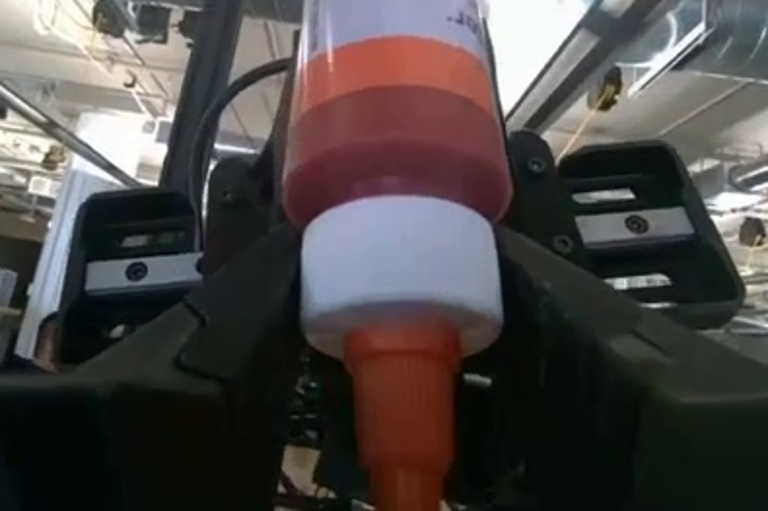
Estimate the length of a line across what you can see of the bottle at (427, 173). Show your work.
True size ≈ 3.6 cm
Opposite edges: (284, 173), (508, 173)
Size in pixels = 508 - 284 = 224 px
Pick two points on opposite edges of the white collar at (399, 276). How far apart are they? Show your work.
True size ≈ 2.8 cm
Opposite edges: (302, 281), (498, 272)
Size in pixels = √((498 - 302)² + (281 - 272)²) = 196 px
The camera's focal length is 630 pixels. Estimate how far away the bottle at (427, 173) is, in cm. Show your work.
Depth = focal length × true size / size in pixels = 630 × 3.6 / 224 = 10.1 cm
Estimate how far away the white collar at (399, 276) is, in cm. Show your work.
Depth = focal length × true size / size in pixels = 630 × 2.8 / 196 = 9.0 cm
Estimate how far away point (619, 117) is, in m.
3.843
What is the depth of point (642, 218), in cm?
18.3
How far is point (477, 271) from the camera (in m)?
0.087
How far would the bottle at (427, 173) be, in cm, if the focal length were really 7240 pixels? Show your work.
Depth = focal length × true size / size in pixels = 7240 × 3.6 / 224 = 116.4 cm
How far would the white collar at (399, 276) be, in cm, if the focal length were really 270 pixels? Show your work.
Depth = focal length × true size / size in pixels = 270 × 2.8 / 196 = 3.9 cm
